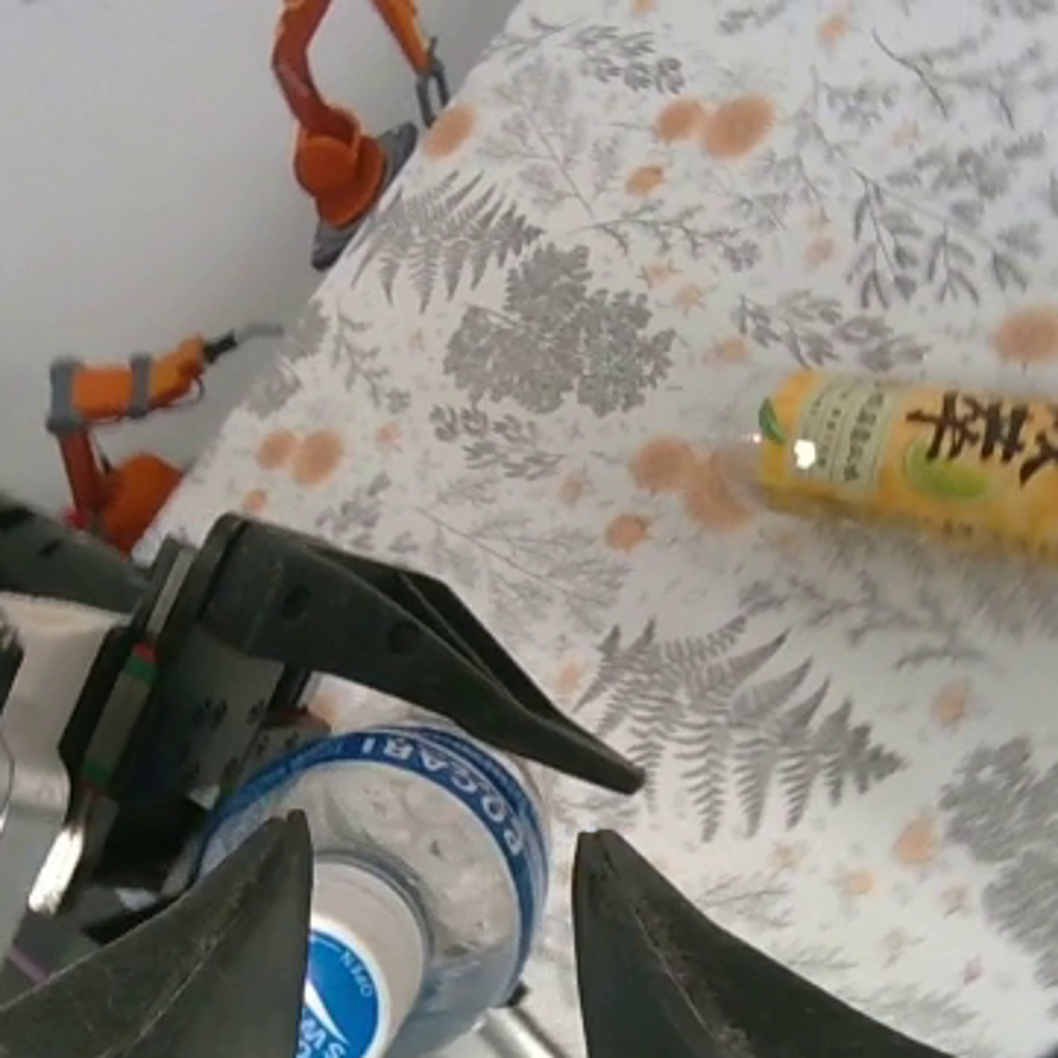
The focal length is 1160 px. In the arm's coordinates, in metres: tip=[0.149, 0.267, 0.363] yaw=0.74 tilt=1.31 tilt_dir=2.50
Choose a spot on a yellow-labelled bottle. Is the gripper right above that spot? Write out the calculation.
Yellow-labelled bottle: at (977, 455)
Where the gripper would land: (1015, 1052)
Gap right in the picture ≈ 0.033 m (measured parallel to the ground, though from here the point appears left of the landing spot)
Gap up in the picture ≈ 0.210 m
Picture right, in the arm's axes = (cos(yaw), sin(yaw)) = (cos(0.74), sin(0.74)) = (0.738, 0.674)
Picture up, in the arm's axes = (-sin(yaw), cos(yaw)) = (-0.674, 0.738)
Move = gap right × picture right + gap up × picture up = 0.033 × (0.738, 0.674) + 0.210 × (-0.674, 0.738) = (-0.117, 0.177) m
Goal = tip + move = (0.149, 0.267) + (-0.117, 0.177) = (0.032, 0.444) m
Length of the move = √((-0.117)² + 0.177²) = 0.212 m
Lined up (within 0.02 m)? 0.212 ≥ 0.02, so no
